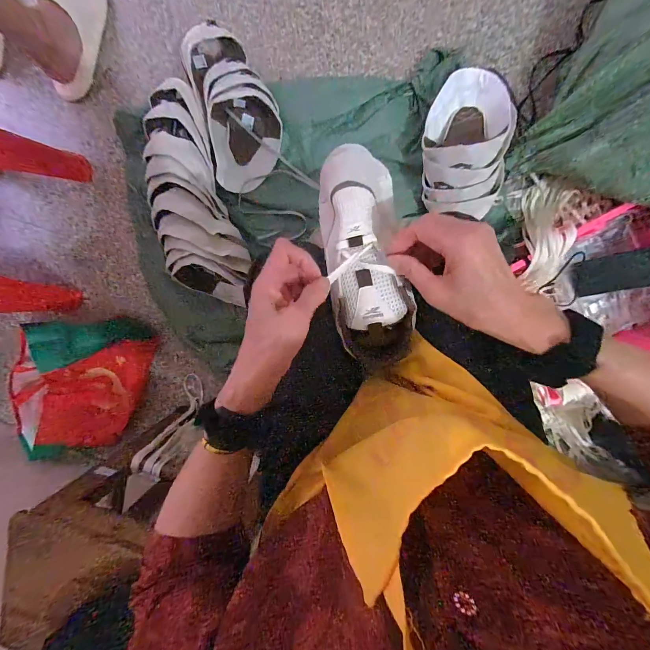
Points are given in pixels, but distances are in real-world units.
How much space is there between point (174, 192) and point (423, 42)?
67.1 cm

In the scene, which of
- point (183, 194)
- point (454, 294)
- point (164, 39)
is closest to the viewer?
point (454, 294)

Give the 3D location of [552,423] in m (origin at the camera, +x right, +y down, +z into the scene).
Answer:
(0.543, 0.236, 0.743)

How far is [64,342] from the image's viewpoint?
0.890 metres

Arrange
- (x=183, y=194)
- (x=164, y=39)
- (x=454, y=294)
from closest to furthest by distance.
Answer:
1. (x=454, y=294)
2. (x=183, y=194)
3. (x=164, y=39)

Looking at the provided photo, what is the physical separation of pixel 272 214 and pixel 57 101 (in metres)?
0.680

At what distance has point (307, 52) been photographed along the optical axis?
75.1 cm

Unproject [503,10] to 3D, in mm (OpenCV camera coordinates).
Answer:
(400, -706, 697)

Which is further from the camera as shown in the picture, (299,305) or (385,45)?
(385,45)

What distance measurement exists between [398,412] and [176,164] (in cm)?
69.1

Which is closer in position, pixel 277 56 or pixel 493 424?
pixel 493 424

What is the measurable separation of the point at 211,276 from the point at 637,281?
0.961 metres

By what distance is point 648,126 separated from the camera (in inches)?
22.48

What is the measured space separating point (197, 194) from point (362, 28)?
1.826 ft

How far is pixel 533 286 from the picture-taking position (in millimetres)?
648

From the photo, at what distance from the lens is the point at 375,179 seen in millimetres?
342

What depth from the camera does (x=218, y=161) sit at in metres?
0.733

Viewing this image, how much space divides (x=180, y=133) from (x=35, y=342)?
653 millimetres

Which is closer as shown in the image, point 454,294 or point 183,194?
point 454,294

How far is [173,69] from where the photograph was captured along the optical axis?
0.796m

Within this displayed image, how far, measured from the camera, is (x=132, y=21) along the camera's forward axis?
0.790 metres

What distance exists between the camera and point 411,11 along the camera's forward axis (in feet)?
2.369

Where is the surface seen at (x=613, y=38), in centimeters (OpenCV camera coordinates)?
(56.8, -56.4, 61.2)
